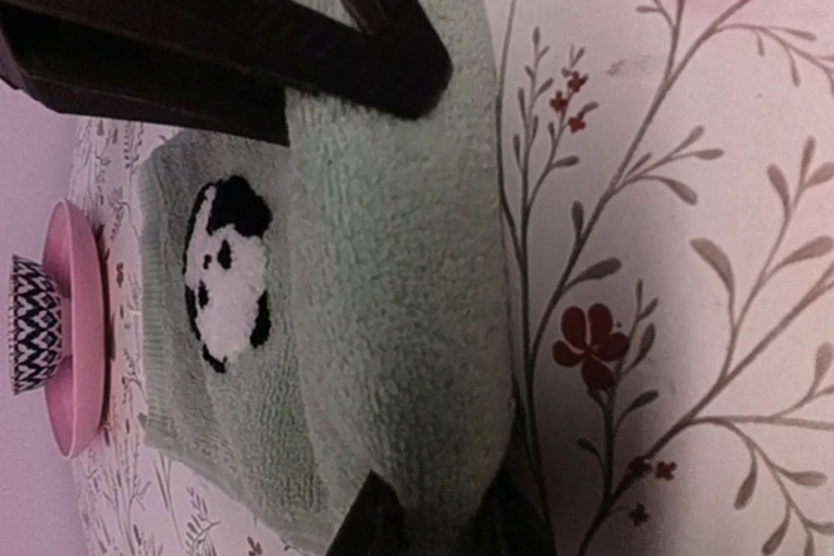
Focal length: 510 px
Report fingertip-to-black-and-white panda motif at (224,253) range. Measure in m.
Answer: roughly 0.088 meters
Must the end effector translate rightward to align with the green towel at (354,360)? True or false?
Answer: false
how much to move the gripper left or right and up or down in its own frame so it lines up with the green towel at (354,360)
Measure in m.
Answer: 0.015 meters left, 0.028 meters up
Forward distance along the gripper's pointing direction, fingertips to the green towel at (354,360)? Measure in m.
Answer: roughly 0.005 meters
